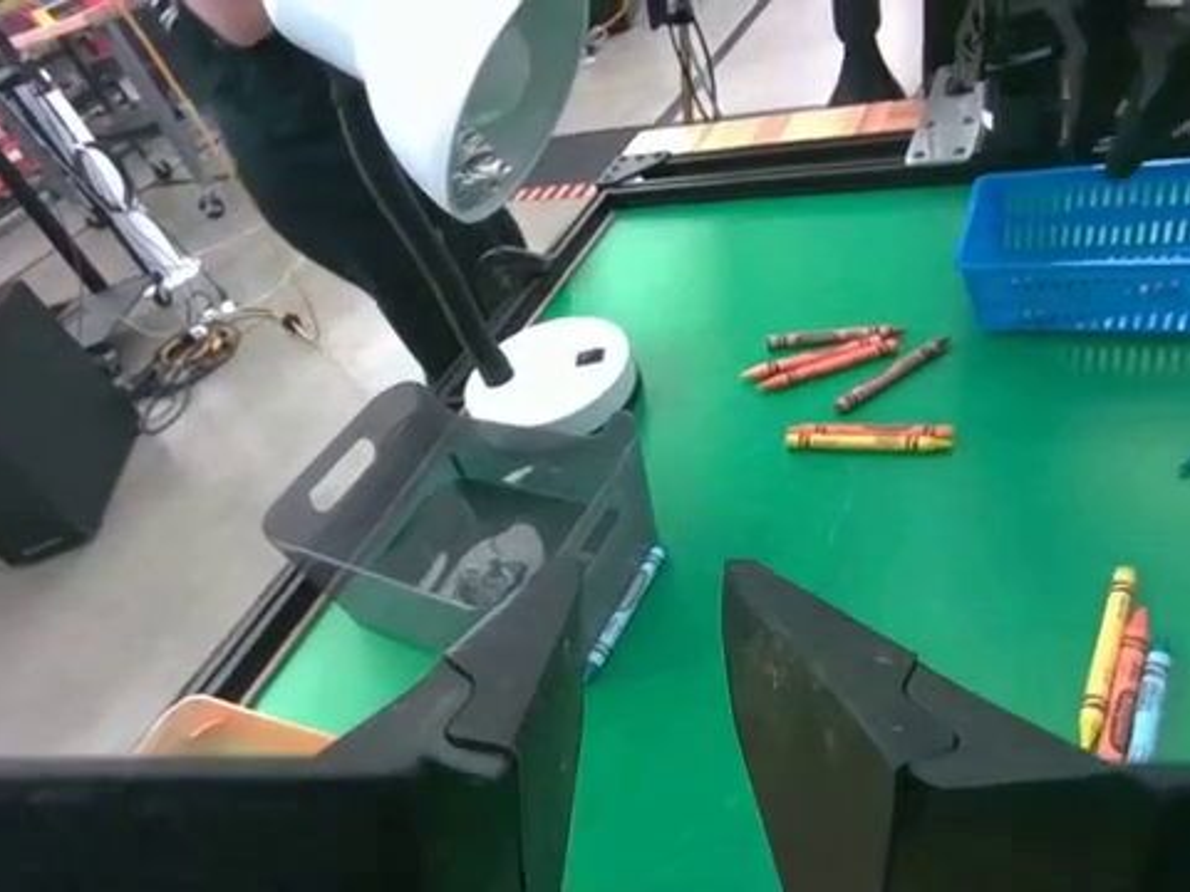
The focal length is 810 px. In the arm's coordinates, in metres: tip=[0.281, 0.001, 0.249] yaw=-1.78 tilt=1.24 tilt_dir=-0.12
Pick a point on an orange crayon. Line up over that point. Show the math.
Orange crayon: pixel (1134, 642)
Where the gripper would land: below the image
Error right in the image ~ 0.164 m
Error up in the image ~ 0.133 m
Image right, in the arm's axes = (cos(yaw), sin(yaw)) = (cos(-1.78), sin(-1.78)) = (-0.208, -0.978)
Image up, in the arm's axes = (-sin(yaw), cos(yaw)) = (0.978, -0.208)
Move = error right * image right + error up * image up = 0.164 * (-0.208, -0.978) + 0.133 * (0.978, -0.208) = (0.096, -0.188) m
Target = tip + move = (0.281, 0.001) + (0.096, -0.188) = (0.377, -0.187) m
Distance to move = sqrt(0.096**2 + (-0.188)**2) = 0.211 m
Lined up already (within 0.02 m)? 0.211 >= 0.02, so no
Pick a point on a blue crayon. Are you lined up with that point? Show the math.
Blue crayon: pixel (616, 623)
Where the gripper would land: below the image
Error right in the image ~ -0.058 m
Error up in the image ~ 0.198 m
Image right, in the arm's axes = (cos(yaw), sin(yaw)) = (cos(-1.78), sin(-1.78)) = (-0.208, -0.978)
Image up, in the arm's axes = (-sin(yaw), cos(yaw)) = (0.978, -0.208)
Move = error right * image right + error up * image up = -0.058 * (-0.208, -0.978) + 0.198 * (0.978, -0.208) = (0.206, 0.016) m
Target = tip + move = (0.281, 0.001) + (0.206, 0.016) = (0.487, 0.017) m
Distance to move = sqrt(0.206**2 + 0.016**2) = 0.207 m
Lined up (within 0.02 m)? 0.207 >= 0.02, so no
